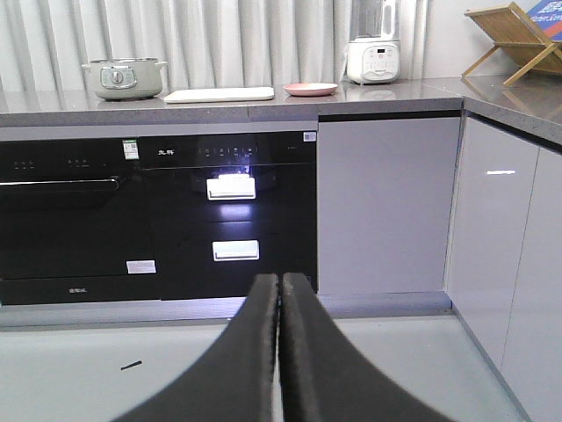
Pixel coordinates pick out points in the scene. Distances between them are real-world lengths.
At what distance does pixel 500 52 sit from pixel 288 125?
1.129m

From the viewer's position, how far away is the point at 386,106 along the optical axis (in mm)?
1382

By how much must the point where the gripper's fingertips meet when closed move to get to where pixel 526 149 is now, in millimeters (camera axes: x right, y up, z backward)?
(573, 142, -910)

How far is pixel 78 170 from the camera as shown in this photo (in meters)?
1.454

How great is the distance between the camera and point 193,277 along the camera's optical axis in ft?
5.278

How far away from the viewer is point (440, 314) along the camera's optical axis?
5.430 ft

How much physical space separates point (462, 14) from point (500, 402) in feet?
4.938

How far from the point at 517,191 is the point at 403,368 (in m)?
0.669

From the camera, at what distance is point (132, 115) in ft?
4.548

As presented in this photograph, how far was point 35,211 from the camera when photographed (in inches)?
58.70

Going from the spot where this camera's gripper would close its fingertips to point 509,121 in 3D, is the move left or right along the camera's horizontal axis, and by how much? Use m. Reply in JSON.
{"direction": "right", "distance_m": 0.570}

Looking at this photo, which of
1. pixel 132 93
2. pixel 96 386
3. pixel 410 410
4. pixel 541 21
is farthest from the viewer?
pixel 541 21

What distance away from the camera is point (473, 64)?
1.941 meters

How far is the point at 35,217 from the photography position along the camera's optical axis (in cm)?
149.9

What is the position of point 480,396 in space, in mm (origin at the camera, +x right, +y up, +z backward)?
(575, -576, -1271)

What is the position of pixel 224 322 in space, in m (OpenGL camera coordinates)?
(-0.218, -0.477, -1.670)

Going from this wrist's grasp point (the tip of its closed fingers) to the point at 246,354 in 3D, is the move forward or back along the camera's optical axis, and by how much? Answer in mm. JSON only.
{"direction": "back", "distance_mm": 43}

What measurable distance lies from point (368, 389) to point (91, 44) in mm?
2145

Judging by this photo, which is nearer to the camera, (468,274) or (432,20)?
(468,274)

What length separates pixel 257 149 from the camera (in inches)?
56.66

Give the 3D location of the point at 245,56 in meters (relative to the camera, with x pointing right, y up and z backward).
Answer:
(-0.160, 0.628, -1.947)

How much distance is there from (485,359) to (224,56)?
1539 mm

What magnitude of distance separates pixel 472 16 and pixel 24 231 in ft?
6.211

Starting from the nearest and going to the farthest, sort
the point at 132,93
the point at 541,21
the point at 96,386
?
1. the point at 96,386
2. the point at 132,93
3. the point at 541,21

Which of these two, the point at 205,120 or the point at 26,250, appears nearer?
the point at 205,120

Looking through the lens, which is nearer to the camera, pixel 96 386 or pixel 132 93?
pixel 96 386

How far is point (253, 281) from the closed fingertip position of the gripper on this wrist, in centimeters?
153.0
